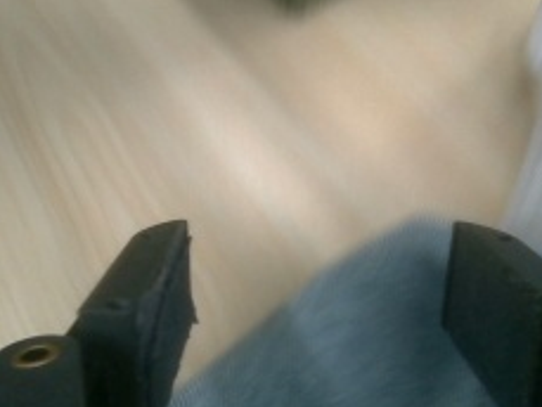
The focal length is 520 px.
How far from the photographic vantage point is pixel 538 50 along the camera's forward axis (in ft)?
0.756

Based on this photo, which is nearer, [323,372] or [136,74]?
[323,372]

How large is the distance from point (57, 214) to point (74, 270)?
0.083 feet

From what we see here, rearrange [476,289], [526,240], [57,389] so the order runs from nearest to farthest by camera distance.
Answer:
[57,389] → [476,289] → [526,240]

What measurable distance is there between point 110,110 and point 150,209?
0.171 feet

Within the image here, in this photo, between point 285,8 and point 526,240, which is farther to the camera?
point 285,8

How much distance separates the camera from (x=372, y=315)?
0.152 meters

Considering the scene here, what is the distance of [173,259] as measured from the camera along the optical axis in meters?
0.087

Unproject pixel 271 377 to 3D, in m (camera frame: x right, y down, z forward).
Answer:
(0.000, 0.052, 0.153)

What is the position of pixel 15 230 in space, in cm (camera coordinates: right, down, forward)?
(-9.6, 1.0, 19.2)

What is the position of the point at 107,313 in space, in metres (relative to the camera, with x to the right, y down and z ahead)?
(-0.022, 0.015, 0.069)

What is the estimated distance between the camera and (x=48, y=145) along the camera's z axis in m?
0.211

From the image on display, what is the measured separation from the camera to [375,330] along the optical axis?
0.150m

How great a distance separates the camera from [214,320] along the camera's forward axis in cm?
17.5

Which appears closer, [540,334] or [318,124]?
[540,334]

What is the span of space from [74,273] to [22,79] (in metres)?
0.097

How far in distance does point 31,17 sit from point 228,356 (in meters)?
0.187

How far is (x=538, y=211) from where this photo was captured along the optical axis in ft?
0.648

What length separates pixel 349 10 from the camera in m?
0.252

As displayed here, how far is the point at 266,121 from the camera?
21.9cm

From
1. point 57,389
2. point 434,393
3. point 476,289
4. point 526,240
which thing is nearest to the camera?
point 57,389

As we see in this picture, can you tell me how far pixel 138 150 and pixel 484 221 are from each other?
5.47 inches

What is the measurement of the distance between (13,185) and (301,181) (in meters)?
0.113
